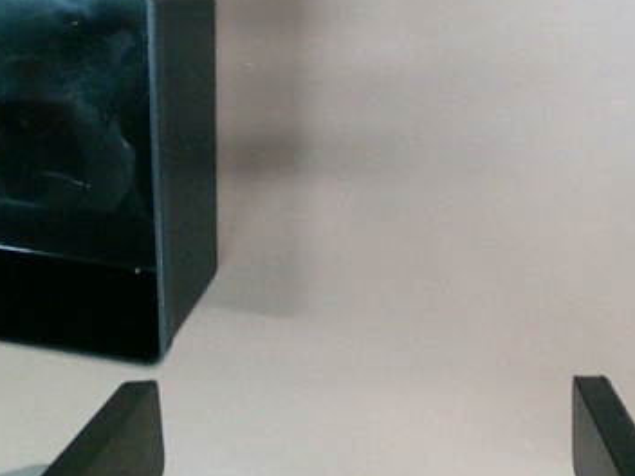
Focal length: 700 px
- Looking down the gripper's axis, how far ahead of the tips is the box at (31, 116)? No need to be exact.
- 14 in or so.
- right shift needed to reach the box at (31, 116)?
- no
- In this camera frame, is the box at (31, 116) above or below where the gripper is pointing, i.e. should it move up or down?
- The answer is up.
